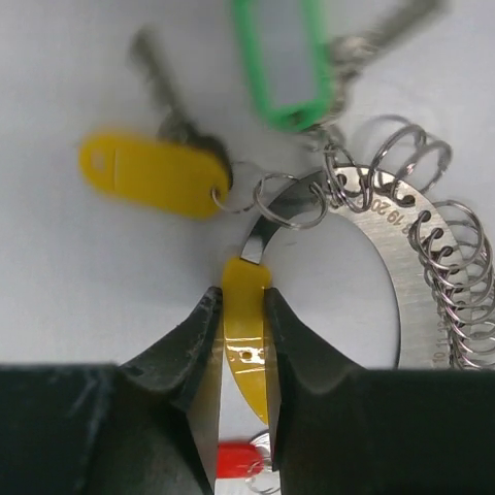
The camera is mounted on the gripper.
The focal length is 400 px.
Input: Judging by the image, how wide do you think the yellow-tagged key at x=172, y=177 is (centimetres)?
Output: 2.2
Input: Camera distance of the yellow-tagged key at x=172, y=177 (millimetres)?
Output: 130
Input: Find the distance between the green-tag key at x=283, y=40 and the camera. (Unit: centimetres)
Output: 11.3
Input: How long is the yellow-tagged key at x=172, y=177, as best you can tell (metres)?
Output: 0.049
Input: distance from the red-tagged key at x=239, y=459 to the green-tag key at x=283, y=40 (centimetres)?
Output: 17.3
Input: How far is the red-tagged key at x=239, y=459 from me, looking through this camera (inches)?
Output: 7.3
